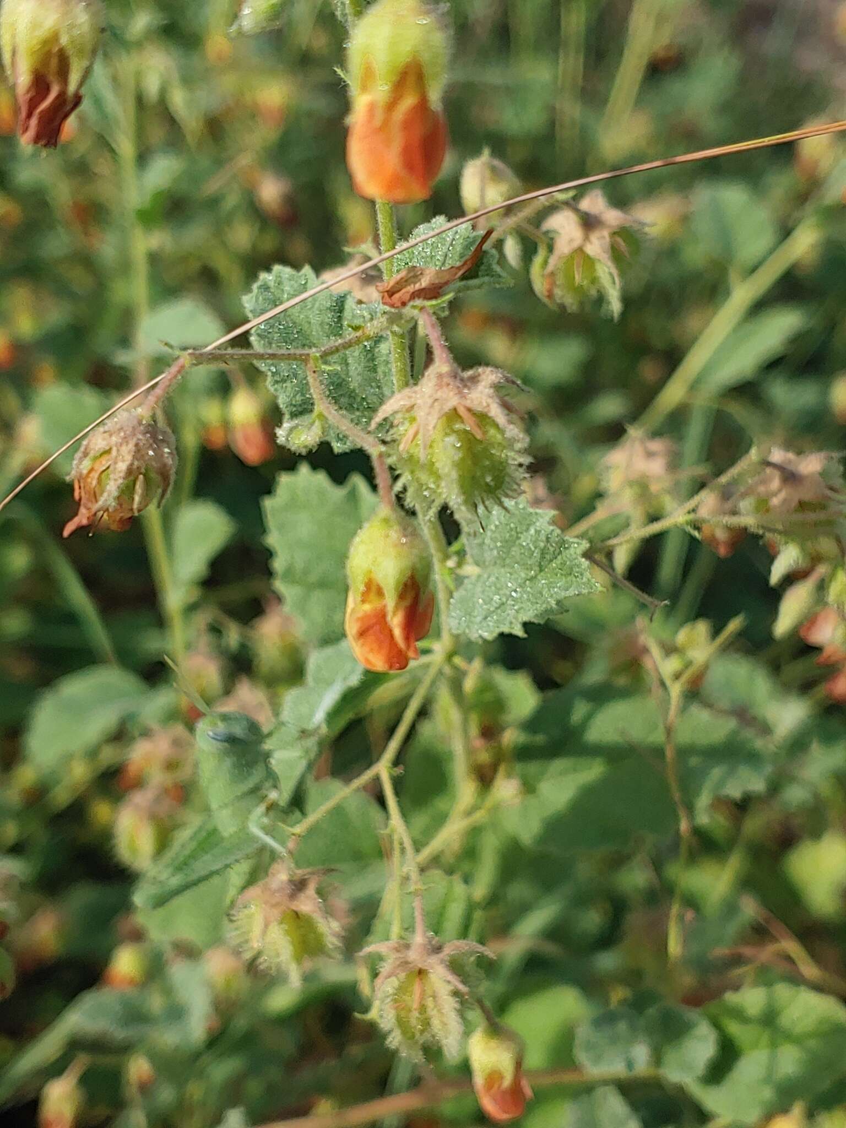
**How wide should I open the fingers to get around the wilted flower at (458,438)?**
About 10 millimeters.

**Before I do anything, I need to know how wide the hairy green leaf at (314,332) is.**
About 15 millimeters.

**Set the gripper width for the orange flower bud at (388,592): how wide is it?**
About 6 millimeters.

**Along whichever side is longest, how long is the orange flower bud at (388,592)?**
About 12 millimeters.

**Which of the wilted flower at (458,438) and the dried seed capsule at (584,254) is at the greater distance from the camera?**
The dried seed capsule.

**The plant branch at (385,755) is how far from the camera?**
About 135 millimeters.

